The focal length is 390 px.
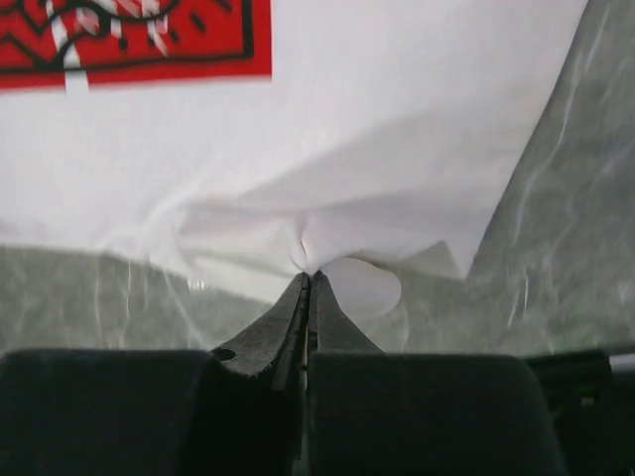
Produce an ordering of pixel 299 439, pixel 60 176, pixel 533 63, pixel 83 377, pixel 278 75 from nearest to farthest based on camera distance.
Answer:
pixel 83 377 < pixel 299 439 < pixel 533 63 < pixel 278 75 < pixel 60 176

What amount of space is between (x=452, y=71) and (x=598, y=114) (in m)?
0.083

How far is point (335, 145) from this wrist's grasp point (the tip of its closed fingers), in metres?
0.122

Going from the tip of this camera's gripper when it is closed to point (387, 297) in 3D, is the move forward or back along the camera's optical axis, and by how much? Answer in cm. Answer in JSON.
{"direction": "forward", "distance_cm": 9.4}

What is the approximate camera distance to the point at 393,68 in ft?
0.744

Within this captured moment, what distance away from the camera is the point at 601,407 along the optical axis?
22.7 centimetres

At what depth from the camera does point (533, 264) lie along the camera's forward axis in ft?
0.785

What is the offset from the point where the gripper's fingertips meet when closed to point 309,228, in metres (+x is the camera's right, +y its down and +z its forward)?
(-0.006, -0.024, 0.109)

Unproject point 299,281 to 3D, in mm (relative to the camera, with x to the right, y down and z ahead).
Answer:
(-9, 15, 134)

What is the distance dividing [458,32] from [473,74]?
25 millimetres

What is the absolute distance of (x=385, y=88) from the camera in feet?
0.756

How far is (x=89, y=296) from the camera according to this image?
12.37 inches

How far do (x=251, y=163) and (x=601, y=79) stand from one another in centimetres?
20.8

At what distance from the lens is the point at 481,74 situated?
0.219m

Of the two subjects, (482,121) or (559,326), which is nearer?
(482,121)

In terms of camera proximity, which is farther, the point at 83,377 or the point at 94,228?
the point at 94,228

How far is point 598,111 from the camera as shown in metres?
0.212

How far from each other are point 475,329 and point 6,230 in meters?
0.370

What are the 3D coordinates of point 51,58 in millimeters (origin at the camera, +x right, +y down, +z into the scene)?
(-190, -124, 267)

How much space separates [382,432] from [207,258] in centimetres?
26.7

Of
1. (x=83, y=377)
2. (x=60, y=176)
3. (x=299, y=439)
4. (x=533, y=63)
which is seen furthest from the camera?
(x=60, y=176)

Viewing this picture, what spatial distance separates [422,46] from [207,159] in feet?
0.499

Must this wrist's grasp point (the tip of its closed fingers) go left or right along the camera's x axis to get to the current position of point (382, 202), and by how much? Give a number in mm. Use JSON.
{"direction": "right", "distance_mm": 41}

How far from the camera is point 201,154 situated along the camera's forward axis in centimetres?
26.3

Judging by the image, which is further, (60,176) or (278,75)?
(60,176)

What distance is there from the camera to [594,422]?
0.720 feet

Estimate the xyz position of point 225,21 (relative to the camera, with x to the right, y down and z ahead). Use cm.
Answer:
(-6.2, -13.2, 23.8)
